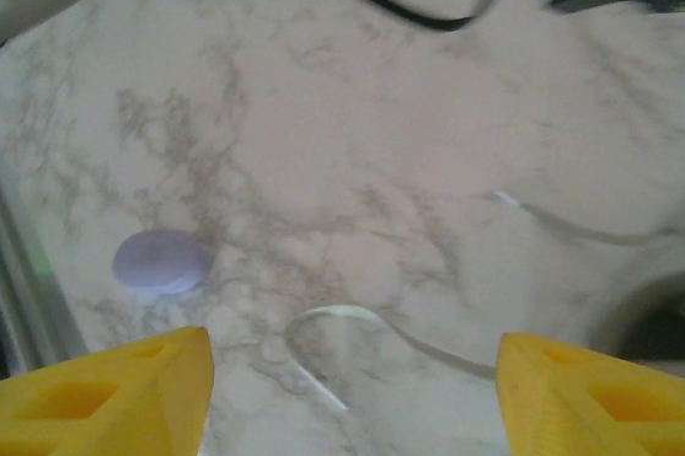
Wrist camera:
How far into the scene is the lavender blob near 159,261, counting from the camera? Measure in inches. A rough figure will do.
12 in.
